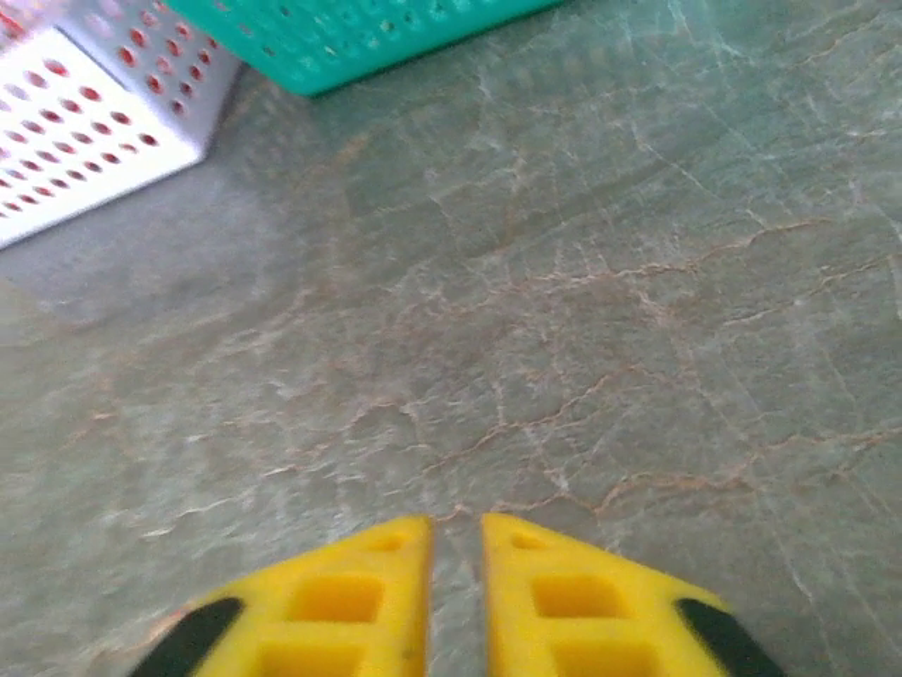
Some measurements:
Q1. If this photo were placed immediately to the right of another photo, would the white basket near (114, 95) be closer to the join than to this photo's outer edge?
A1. Yes

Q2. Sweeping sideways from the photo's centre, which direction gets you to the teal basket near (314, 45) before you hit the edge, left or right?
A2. Left

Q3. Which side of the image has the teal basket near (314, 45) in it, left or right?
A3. Left

